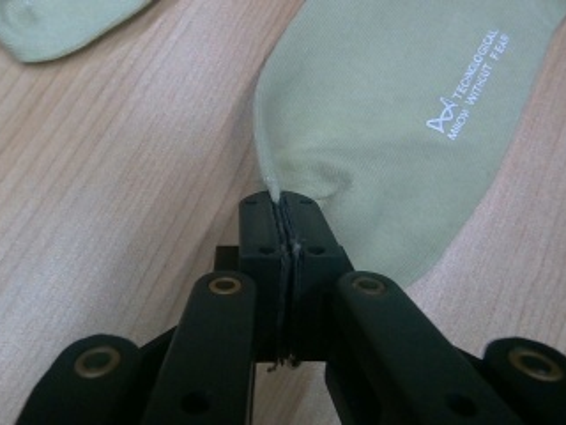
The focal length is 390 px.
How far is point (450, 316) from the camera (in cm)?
11.0
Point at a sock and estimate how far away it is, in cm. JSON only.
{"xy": [393, 85], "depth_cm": 10.7}
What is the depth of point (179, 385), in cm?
5.1
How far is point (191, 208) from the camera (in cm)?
11.7
